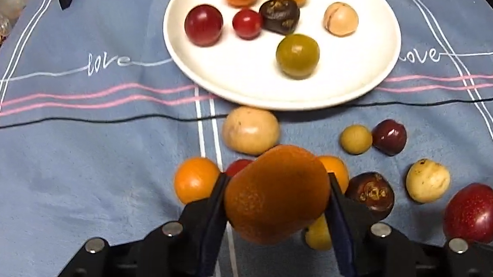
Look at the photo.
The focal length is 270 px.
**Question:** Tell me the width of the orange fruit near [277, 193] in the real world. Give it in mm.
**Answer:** 42 millimeters.

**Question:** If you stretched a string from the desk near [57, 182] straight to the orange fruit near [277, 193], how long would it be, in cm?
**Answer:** 23.2 centimeters.

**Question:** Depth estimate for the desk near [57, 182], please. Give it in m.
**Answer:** 0.184 meters.

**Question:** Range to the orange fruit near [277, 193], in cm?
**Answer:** 8.9 centimeters.

